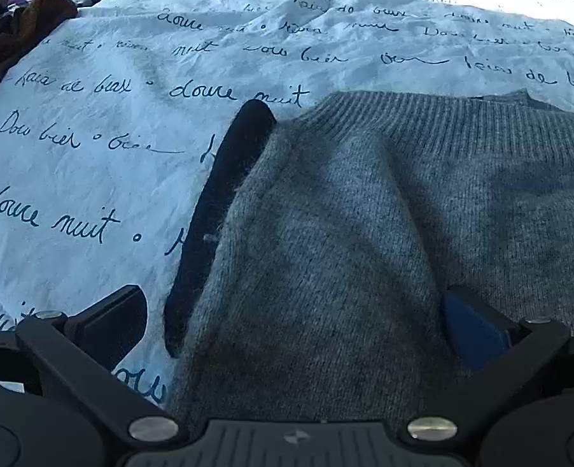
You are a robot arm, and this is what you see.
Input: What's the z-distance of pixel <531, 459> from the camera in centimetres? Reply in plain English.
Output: In camera coordinates, pixel <531, 459> has a depth of 5.5 centimeters.
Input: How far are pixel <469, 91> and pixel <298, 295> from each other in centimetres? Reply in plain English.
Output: The Euclidean distance from pixel <469, 91> to pixel <298, 295> measures 21.5 centimeters.
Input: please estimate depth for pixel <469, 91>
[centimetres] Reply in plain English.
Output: From the lens, pixel <469, 91> is about 28.2 centimeters away.
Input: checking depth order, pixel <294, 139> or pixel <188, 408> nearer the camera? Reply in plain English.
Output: Pixel <294, 139> and pixel <188, 408> differ in depth, and the closer of them is pixel <188, 408>.
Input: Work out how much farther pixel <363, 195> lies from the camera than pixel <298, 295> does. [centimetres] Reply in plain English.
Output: The extra depth of pixel <363, 195> over pixel <298, 295> is 4.6 centimeters.
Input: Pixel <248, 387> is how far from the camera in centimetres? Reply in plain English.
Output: From the viewpoint of this photo, pixel <248, 387> is 11.6 centimeters away.
